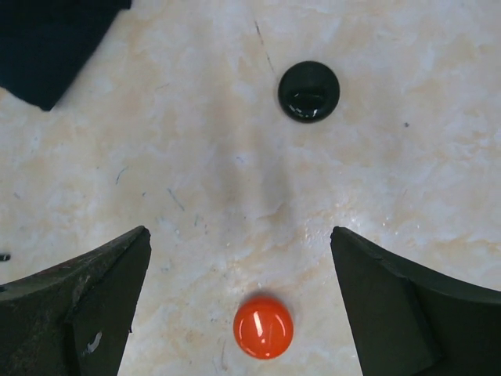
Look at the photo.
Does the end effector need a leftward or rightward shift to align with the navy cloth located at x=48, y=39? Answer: Left
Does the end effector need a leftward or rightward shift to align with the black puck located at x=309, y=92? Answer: Right
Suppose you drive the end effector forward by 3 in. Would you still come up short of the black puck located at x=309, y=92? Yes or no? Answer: Yes
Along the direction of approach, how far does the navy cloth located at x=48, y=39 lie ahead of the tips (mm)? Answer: 174 mm
